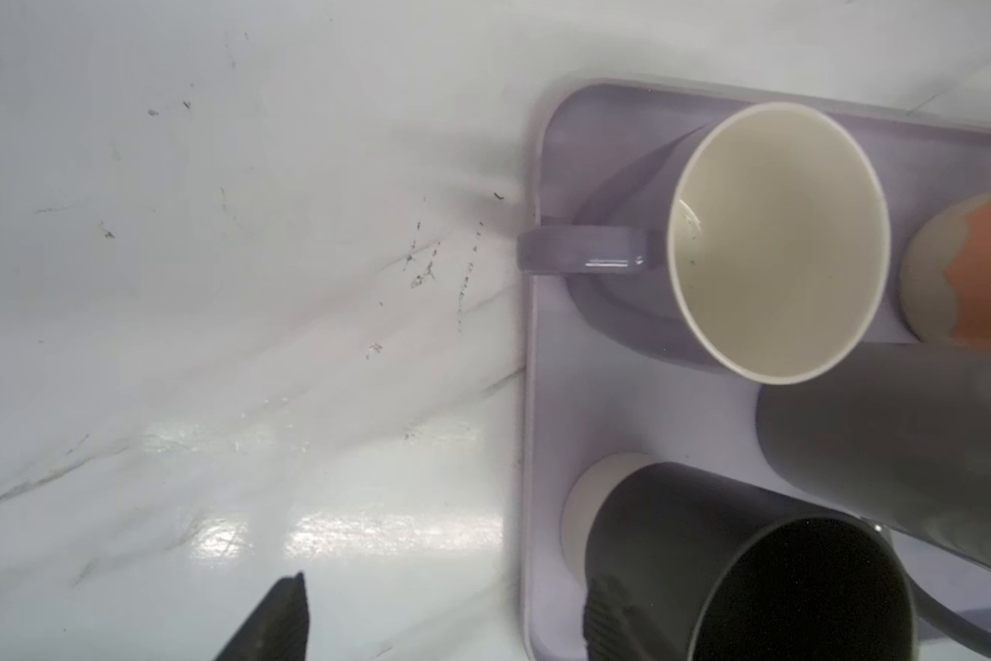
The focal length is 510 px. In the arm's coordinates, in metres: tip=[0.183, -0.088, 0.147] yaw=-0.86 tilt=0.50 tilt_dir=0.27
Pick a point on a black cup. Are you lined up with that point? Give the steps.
Black cup: pixel (792, 624)
Where the gripper would land: (381, 434)
Gap right in the image ≈ 0.153 m
Gap up in the image ≈ -0.063 m
Image right, in the arm's axes = (cos(yaw), sin(yaw)) = (cos(-0.86), sin(-0.86)) = (0.652, -0.758)
Image up, in the arm's axes = (-sin(yaw), cos(yaw)) = (0.758, 0.652)
Move = gap right × image right + gap up × image up = 0.153 × (0.652, -0.758) + (-0.063) × (0.758, 0.652) = (0.052, -0.157) m
Goal = tip + move = (0.183, -0.088) + (0.052, -0.157) = (0.235, -0.245) m
Length of the move = √(0.052² + (-0.157)²) = 0.165 m
Lined up (within 0.02 m)? 0.165 ≥ 0.02, so no
